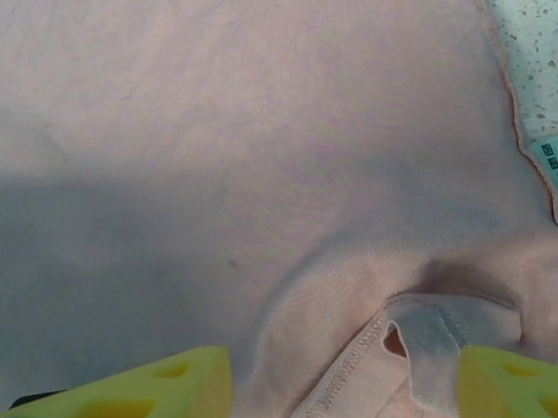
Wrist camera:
1. Need to know: does aligning with the cloth @ (232,129) require a leftward move of the jaws? Return a boolean.
True
2. How far forward, along the gripper's axis, is the cloth @ (232,129) from the tips of the jaws? Report lengths in inches. Reply in plain English.
6.7 in from the fingertips.
